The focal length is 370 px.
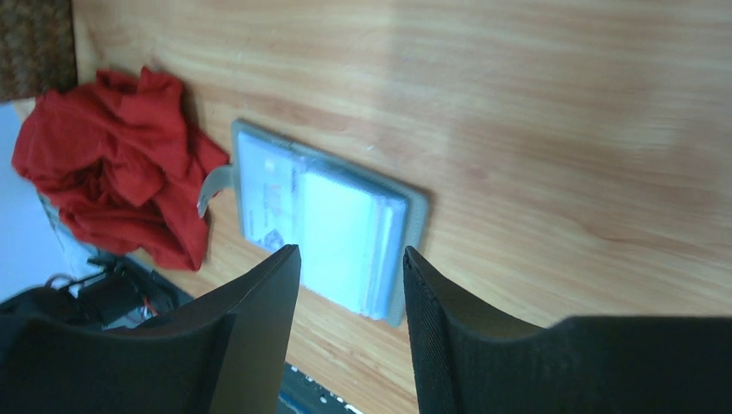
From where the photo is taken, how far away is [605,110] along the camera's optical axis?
144 millimetres

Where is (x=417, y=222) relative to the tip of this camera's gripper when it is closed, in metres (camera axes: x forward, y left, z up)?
(0.059, -0.037, 0.010)

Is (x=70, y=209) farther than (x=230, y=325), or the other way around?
(x=70, y=209)

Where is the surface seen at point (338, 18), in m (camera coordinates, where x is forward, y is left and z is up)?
(0.192, 0.012, 0.097)

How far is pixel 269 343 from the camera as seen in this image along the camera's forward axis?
0.103 m

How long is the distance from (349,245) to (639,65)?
0.547ft

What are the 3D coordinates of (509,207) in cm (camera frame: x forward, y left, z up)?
(18.2, -7.2, -0.1)

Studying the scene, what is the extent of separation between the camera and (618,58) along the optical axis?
0.444ft

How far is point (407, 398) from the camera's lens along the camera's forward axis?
0.955ft

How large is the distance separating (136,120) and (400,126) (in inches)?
8.71

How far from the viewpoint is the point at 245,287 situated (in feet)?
0.320

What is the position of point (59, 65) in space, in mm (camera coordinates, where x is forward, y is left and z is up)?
(365, 301, 139)

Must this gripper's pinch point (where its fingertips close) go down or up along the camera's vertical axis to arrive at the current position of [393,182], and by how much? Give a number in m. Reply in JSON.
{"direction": "up", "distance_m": 0.032}

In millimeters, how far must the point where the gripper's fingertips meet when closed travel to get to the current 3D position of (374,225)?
69

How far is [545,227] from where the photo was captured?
176 mm

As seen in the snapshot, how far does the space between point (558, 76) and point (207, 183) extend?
0.788 feet

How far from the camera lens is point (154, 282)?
0.492m

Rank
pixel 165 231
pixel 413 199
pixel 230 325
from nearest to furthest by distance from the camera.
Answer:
pixel 230 325
pixel 413 199
pixel 165 231

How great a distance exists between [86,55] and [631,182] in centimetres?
45.3

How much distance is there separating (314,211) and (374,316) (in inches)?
3.18

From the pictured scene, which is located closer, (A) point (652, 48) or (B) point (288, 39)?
(A) point (652, 48)

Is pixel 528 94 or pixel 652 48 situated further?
pixel 528 94

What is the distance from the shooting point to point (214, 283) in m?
0.404

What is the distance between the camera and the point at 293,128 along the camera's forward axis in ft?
0.795

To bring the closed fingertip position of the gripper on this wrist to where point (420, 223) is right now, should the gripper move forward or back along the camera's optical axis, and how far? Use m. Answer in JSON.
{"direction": "forward", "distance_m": 0.059}

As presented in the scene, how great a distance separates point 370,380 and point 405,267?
0.219m

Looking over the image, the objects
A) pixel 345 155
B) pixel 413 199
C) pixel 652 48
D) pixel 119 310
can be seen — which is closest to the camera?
pixel 652 48
